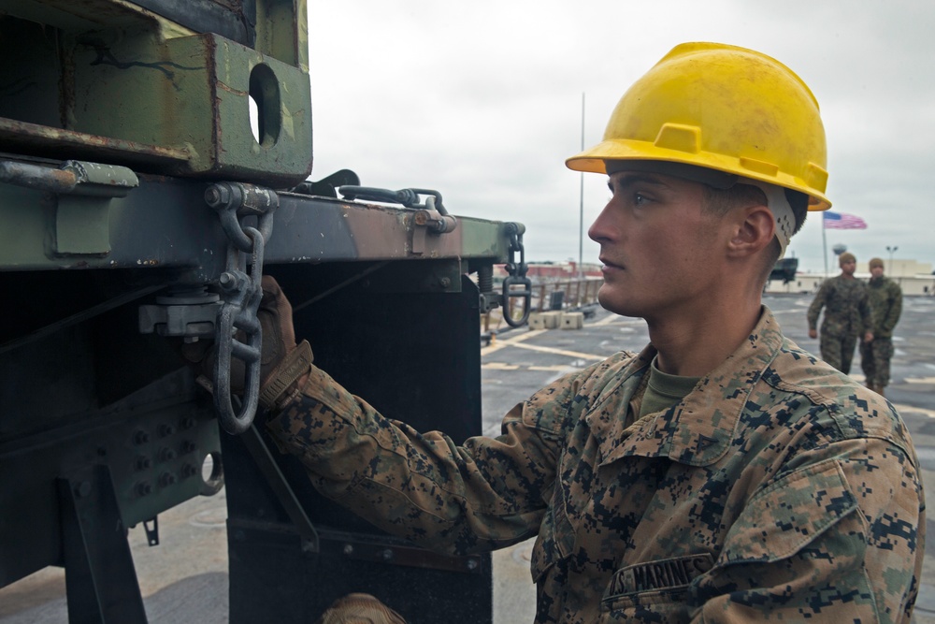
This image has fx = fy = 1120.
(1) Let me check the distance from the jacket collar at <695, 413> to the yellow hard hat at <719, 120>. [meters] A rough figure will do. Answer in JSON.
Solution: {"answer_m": 0.3}
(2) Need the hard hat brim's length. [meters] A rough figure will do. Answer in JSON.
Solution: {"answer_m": 0.3}
